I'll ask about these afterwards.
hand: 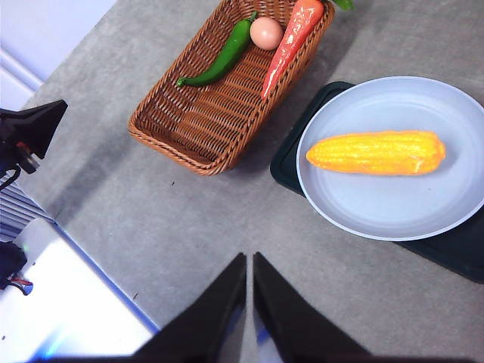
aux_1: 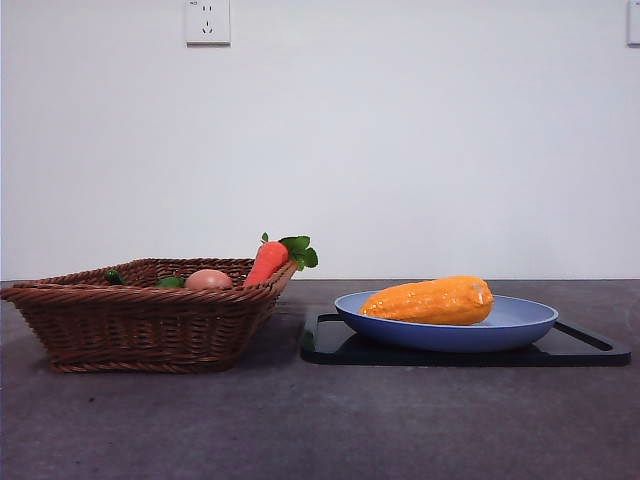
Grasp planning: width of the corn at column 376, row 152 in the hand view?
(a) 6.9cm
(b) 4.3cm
b
